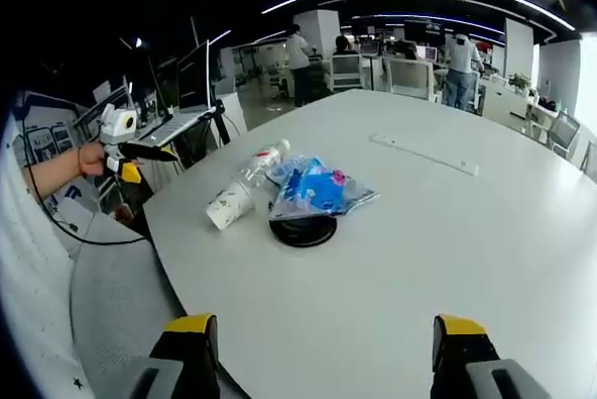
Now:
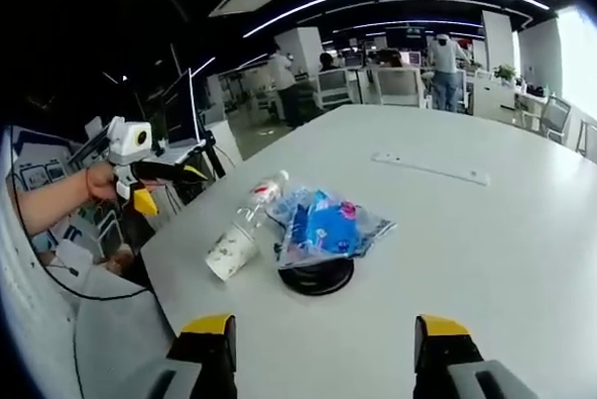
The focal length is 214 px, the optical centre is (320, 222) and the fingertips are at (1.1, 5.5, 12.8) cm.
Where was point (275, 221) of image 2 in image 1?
[272, 182]
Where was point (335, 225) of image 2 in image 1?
[324, 189]
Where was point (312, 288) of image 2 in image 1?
[298, 240]
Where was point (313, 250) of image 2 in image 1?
[301, 204]
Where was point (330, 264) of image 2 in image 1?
[315, 220]
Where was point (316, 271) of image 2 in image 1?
[303, 225]
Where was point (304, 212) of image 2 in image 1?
[298, 175]
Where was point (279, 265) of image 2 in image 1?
[271, 216]
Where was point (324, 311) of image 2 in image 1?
[308, 263]
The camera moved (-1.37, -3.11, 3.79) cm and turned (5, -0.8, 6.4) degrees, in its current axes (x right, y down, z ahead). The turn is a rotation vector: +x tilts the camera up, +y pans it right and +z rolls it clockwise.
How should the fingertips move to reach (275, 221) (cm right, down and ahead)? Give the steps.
Match in image 1: (272, 182)
Lens distortion: too large to triangulate
Depth by eye ~ 37.2 cm
Right of the camera = (x - centre x) * depth / focal length = (275 - 320) * 37.2 / 214 = -7.8 cm
Down from the camera = (y - centre y) * depth / focal length = (221 - 222) * 37.2 / 214 = -0.2 cm
From the fingertips = (right, down, depth) - fingertips = (-7.8, -0.2, 37.2) - (1.1, 5.5, 12.8) = (-8.9, -5.7, 24.4) cm
Between the fingers? no
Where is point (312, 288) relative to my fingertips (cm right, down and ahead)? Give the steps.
Match in image 1: (298, 240)
Lens distortion: too large to triangulate
Depth by eye ~ 27.8 cm
Right of the camera ~ -1.1 cm
Down from the camera ~ 8.9 cm
From the fingertips = (right, down, depth) - fingertips = (-1.1, 8.9, 27.8) - (1.1, 5.5, 12.8) = (-2.2, 3.4, 15.0) cm
Between the fingers? no
